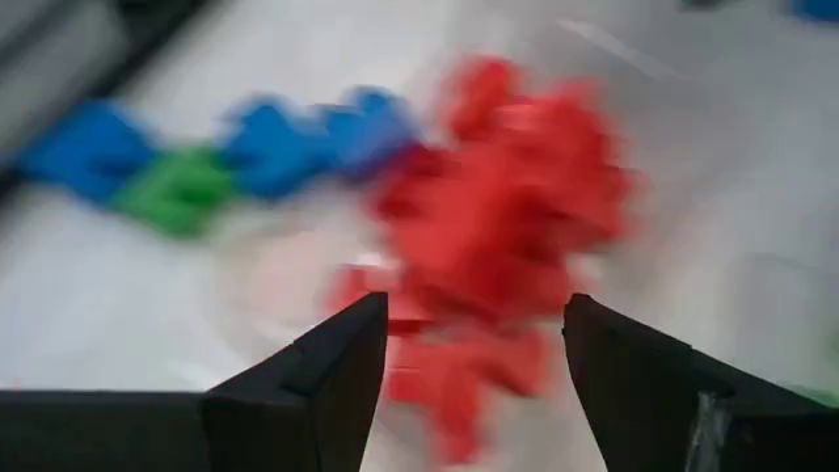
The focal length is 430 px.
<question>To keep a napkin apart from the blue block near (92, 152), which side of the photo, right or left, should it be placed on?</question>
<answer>right</answer>
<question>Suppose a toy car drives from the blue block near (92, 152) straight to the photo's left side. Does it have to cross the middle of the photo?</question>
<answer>no</answer>
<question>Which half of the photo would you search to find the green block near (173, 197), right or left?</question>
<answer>left</answer>
